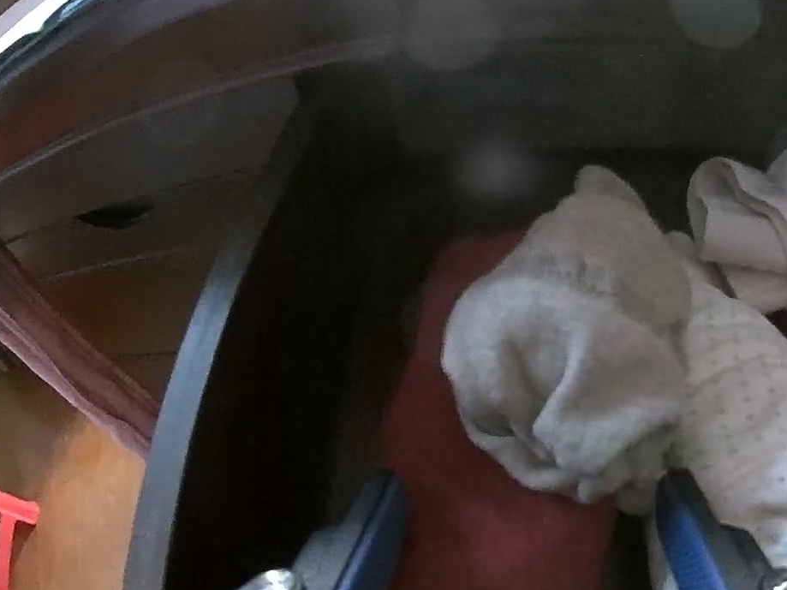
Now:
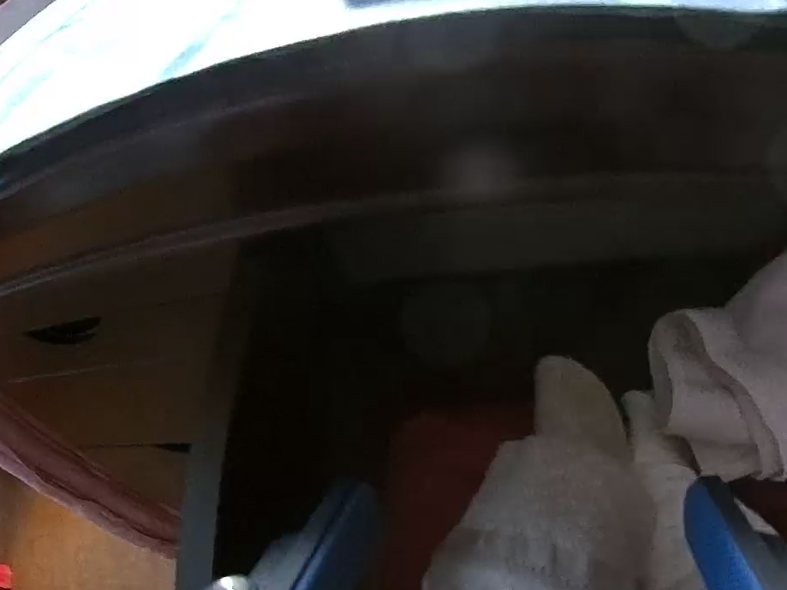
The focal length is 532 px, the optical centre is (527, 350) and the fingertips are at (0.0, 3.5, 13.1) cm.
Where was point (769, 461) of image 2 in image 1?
out of view
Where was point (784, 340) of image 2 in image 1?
out of view
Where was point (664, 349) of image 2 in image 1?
[702, 193]
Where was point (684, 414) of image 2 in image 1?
[720, 234]
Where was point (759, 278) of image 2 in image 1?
out of view
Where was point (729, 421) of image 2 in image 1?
[764, 242]
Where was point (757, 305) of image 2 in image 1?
out of view
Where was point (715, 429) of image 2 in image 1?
[751, 251]
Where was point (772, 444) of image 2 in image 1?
out of view
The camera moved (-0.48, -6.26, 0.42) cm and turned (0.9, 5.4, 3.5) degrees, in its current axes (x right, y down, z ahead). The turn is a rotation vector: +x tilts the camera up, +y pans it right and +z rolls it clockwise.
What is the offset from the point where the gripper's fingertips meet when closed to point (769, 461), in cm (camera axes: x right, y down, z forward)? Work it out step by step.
Same point in image 1: out of view, so can't triangulate
Estimated depth ≈ 16.4 cm
Right of the camera ≈ 8.2 cm
Down from the camera ≈ 3.8 cm
Offset = (right, down, depth) - fingertips = (8.2, 3.8, 16.4) - (0.0, 3.5, 13.1) = (8.2, 0.3, 3.3) cm
Would the fingertips close on that exact spot? no
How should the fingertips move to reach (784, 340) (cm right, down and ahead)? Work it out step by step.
Same point in image 1: out of view, so can't triangulate
Estimated depth ≈ 17.6 cm
Right of the camera ≈ 9.3 cm
Down from the camera ≈ -0.3 cm
Offset = (right, down, depth) - fingertips = (9.3, -0.3, 17.6) - (0.0, 3.5, 13.1) = (9.3, -3.8, 4.5) cm
Would the fingertips close on that exact spot? no
